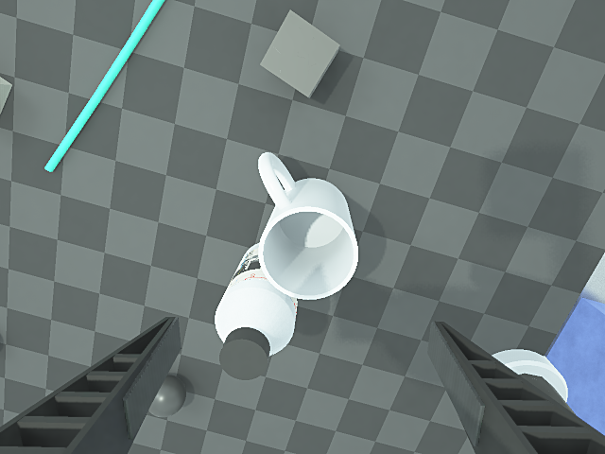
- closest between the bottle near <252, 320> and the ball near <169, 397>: The bottle
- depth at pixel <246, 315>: 249 millimetres
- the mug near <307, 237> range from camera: 344 millimetres
